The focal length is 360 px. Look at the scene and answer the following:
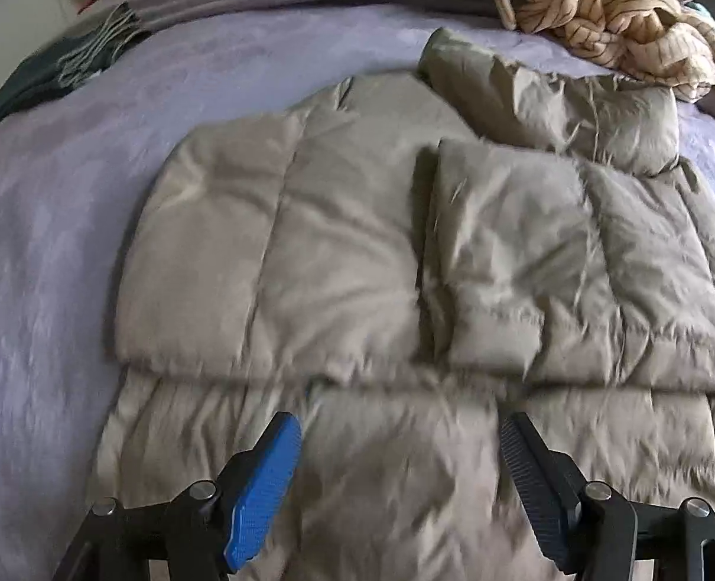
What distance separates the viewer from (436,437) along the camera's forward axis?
0.479 feet

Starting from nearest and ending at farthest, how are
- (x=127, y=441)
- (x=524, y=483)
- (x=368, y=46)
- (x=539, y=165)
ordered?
(x=524, y=483) < (x=127, y=441) < (x=539, y=165) < (x=368, y=46)

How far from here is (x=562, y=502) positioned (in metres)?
0.059

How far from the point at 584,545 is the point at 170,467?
172 mm

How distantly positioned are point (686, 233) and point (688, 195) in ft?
0.146

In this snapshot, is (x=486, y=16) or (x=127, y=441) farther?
(x=486, y=16)

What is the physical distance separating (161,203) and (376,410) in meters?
0.162

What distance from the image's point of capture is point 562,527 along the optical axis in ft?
0.180

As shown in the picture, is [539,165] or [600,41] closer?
[539,165]

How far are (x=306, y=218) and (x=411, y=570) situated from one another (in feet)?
0.563

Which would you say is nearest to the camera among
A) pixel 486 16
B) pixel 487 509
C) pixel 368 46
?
pixel 487 509

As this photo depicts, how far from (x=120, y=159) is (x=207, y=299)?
0.199 metres

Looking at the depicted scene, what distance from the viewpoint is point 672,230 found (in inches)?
6.97

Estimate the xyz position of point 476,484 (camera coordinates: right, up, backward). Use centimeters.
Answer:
(4.9, -8.1, -13.3)

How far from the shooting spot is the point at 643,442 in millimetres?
131

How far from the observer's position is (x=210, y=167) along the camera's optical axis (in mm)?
197

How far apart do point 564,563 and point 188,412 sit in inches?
6.56

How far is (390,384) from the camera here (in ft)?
0.523

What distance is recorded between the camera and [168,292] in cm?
16.5

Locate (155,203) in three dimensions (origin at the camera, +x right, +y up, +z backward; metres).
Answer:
(-0.118, 0.052, -0.185)

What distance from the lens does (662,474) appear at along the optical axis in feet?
0.394

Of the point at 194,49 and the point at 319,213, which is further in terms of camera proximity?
the point at 194,49

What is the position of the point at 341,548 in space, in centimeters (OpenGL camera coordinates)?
(-0.9, -10.5, -12.3)
